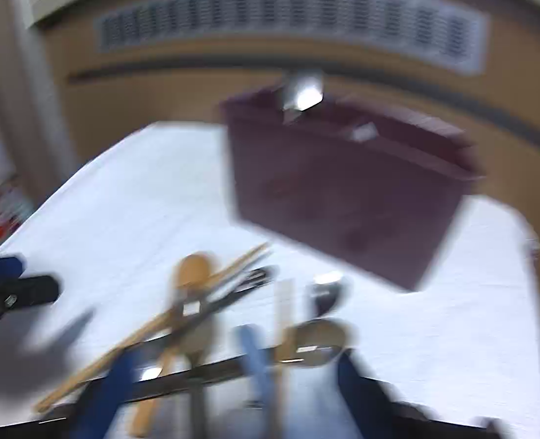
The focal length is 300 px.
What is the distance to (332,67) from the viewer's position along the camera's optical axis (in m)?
0.344

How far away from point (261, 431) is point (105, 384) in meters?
0.100

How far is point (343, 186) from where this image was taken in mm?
194

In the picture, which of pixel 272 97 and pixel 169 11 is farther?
pixel 169 11

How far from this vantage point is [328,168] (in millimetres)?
192

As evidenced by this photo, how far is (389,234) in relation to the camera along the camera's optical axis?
19.3 centimetres

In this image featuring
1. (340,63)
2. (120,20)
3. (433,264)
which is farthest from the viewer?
(120,20)

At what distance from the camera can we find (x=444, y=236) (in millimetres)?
176

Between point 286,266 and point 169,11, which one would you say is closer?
point 286,266

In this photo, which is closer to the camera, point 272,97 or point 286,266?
point 286,266

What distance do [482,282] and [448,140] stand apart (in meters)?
0.126

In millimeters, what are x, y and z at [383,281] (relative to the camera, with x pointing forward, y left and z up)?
(218, -88, -44)

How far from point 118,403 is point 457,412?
0.191 meters

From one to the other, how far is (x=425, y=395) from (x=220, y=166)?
0.309 metres

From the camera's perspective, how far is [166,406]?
0.463 ft

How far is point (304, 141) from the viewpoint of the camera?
18.8cm

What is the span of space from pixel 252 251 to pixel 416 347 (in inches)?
5.71

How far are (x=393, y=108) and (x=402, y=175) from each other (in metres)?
0.221

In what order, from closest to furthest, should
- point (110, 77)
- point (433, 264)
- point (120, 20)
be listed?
point (433, 264), point (120, 20), point (110, 77)

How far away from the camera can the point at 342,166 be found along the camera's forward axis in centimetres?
18.5

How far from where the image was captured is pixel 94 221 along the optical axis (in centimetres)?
27.3

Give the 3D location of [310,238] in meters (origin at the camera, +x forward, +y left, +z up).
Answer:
(0.236, -0.031, -0.014)

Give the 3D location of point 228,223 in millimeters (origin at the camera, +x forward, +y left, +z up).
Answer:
(270, 37, -4)
